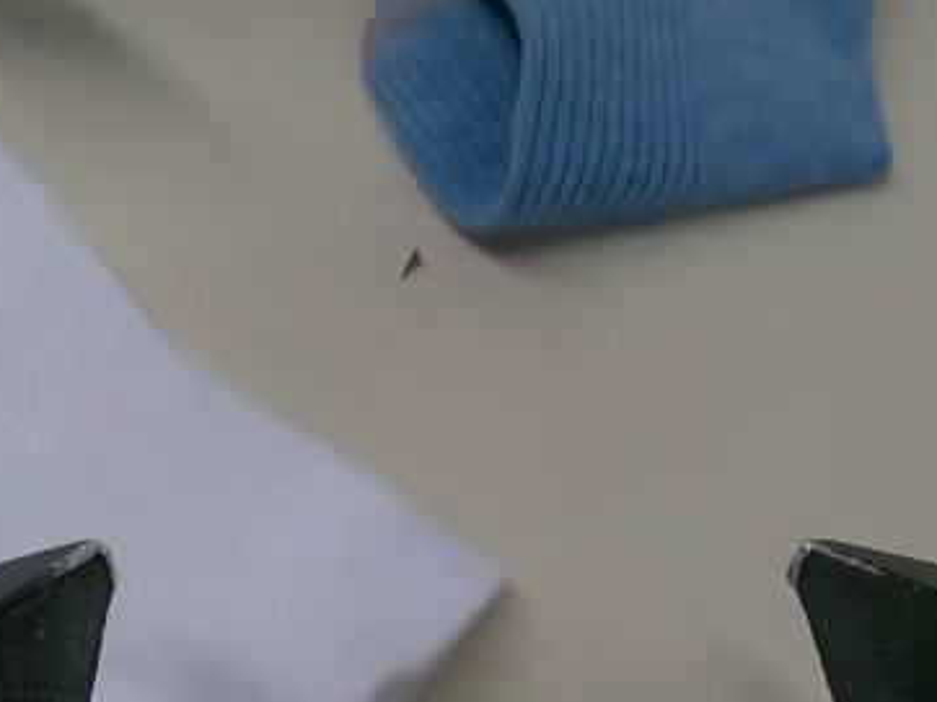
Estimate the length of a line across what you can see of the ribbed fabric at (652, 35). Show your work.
Actual size ≈ 10.5 cm
Endpoints: (365, 48), (872, 26)
Apparent size = √((872 - 365)² + (48 - 26)²) = 507 px
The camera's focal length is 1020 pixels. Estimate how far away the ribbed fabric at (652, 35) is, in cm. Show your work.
Distance = focal length · actual size / apparent size = 1020 · 10.5 / 507 = 21.1 cm
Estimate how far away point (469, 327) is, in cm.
18.8
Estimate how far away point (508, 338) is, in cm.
18.6
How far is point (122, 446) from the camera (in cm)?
17.6
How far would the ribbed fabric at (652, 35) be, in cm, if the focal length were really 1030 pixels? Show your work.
Distance = focal length · actual size / apparent size = 1030 · 10.5 / 507 = 21.3 cm
